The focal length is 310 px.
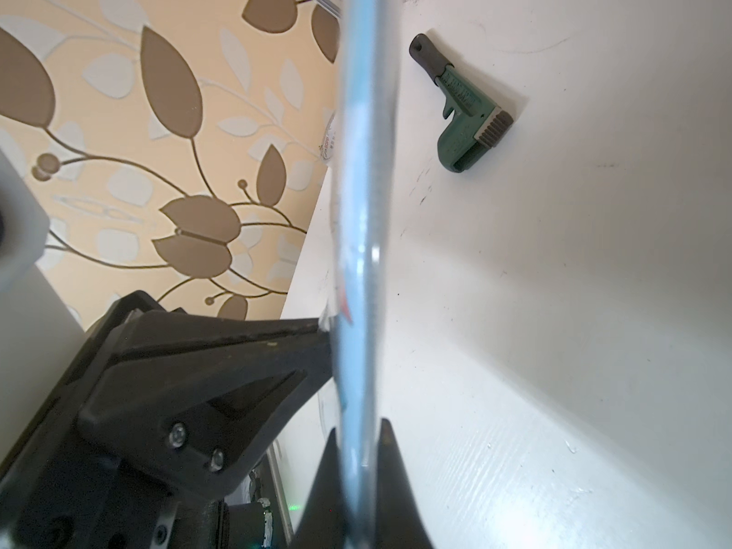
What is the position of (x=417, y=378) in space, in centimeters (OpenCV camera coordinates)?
(4.5, 8.5, 27.5)

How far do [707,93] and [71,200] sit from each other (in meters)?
0.730

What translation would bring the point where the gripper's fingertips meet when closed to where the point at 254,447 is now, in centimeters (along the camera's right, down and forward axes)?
(-4.1, 1.5, 2.5)

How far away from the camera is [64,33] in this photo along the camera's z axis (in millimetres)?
425

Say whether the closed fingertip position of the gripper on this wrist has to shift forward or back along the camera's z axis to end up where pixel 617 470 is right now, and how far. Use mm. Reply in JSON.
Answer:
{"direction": "forward", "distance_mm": 61}

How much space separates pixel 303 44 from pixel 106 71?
323 millimetres

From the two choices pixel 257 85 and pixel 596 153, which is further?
pixel 257 85

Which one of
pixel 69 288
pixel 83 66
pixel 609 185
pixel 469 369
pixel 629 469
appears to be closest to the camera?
pixel 629 469

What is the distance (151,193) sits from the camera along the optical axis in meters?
0.528

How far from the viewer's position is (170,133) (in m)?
0.515

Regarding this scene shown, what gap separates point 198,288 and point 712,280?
2.239ft

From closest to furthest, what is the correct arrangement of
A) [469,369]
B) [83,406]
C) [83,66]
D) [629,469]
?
1. [83,406]
2. [629,469]
3. [469,369]
4. [83,66]

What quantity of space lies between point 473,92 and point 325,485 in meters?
0.293

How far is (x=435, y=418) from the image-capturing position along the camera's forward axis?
0.252m

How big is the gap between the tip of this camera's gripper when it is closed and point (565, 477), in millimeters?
147

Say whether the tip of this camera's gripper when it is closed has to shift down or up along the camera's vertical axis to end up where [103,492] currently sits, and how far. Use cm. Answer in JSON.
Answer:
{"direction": "down", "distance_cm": 1.7}

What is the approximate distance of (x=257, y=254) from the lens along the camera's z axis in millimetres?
643

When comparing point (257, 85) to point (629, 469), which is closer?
point (629, 469)

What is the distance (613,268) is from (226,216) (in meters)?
0.597

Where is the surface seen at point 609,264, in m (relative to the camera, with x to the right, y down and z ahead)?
(0.135, -0.005, 0.176)

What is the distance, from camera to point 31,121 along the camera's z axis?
43.5cm

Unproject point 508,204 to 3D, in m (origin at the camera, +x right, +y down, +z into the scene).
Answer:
(0.107, -0.049, 0.236)

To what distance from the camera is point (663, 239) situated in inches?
6.30

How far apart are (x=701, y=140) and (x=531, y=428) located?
0.544 ft

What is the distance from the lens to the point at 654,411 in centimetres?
15.0

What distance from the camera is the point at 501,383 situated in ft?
0.700

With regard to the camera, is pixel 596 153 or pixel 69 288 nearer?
pixel 596 153
